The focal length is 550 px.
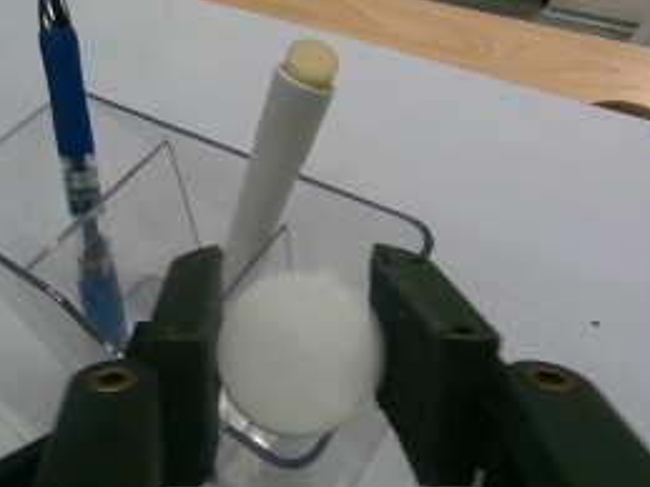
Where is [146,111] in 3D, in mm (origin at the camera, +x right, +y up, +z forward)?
(-110, 81, 327)

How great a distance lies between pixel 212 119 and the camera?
0.32 m

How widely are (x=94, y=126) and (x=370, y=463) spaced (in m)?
0.15

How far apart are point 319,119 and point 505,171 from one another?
7.66 inches

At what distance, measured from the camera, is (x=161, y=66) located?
1.172 feet

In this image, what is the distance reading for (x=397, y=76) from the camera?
0.34 m

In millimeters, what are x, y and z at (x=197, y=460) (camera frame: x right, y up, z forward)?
(-18, -31, 75)

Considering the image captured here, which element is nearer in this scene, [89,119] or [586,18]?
[89,119]

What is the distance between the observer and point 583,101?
13.66 inches

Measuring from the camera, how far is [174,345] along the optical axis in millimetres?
72

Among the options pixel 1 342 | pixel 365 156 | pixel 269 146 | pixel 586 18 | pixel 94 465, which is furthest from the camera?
pixel 586 18

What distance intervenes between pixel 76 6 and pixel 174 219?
33.5 cm

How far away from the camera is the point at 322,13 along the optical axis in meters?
0.42

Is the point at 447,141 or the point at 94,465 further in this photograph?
the point at 447,141

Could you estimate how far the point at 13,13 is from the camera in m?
0.41

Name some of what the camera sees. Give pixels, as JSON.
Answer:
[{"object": "ball", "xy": [299, 350]}]

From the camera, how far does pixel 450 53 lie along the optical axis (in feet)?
1.26
